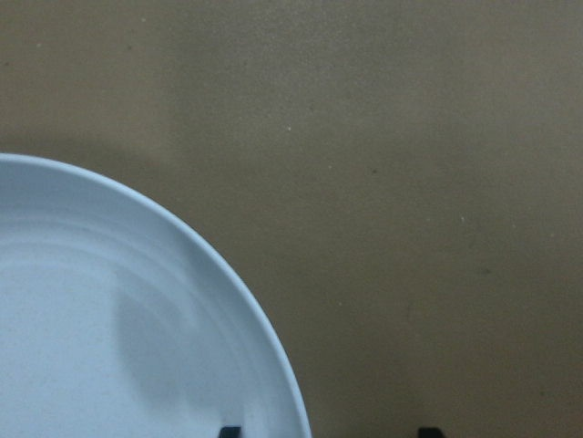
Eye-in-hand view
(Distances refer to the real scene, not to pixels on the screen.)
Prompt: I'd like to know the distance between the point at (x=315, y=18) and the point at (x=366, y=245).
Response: approx. 4 in

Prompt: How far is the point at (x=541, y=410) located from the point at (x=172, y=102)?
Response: approx. 8 in

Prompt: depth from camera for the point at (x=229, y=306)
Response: approx. 6 in

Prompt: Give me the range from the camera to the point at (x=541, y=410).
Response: approx. 6 in

